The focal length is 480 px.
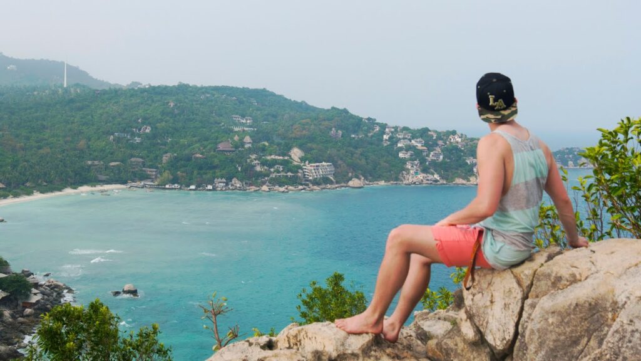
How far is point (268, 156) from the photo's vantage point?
57.2 meters

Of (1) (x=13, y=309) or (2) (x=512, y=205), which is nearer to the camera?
(2) (x=512, y=205)

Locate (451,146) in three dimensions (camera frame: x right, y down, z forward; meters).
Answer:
(16.87, -4.31, 62.19)

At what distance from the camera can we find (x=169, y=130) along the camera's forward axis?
6269cm

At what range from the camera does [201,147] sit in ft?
186

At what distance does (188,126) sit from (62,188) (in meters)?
23.4

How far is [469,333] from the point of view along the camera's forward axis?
2592mm

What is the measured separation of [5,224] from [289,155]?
105 ft

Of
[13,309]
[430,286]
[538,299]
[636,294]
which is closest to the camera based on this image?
[636,294]

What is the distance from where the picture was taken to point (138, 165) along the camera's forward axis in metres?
52.8

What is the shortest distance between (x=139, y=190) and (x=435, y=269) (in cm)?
3451

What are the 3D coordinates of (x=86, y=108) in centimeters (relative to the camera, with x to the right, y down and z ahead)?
(-3195, -977, 6588)

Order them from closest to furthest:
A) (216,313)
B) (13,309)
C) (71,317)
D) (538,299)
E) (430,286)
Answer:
(538,299) < (71,317) < (216,313) < (13,309) < (430,286)

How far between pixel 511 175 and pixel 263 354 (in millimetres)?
1625

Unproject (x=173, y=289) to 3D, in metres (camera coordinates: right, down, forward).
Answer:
(-6.40, 4.76, 21.08)

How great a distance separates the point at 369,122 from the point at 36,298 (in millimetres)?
64103

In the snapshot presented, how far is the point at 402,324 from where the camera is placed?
110 inches

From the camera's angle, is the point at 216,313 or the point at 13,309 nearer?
the point at 216,313

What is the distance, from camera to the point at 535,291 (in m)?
2.39

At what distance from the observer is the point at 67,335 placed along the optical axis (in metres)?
4.22

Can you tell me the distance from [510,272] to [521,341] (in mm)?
343

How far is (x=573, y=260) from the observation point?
2.42 m
